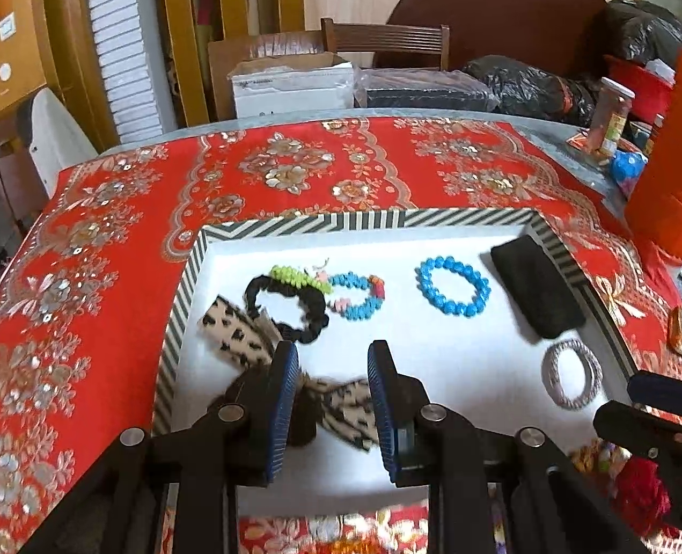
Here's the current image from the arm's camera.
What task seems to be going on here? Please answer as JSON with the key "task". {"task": "picking up or sorting hair ties and bracelets in a tray"}
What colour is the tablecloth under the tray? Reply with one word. Red
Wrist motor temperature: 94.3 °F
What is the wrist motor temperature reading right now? It reads 94.3 °F.
Please tell me the depth of point (190, 476) as seen from the camera. 5.6 centimeters
Between point (243, 482) and point (510, 272), which is nearer the lens? point (243, 482)
Let me know the depth of point (134, 33). 66.9 centimeters
Give me the depth of the striped tray at pixel (372, 220). 28.8 centimeters
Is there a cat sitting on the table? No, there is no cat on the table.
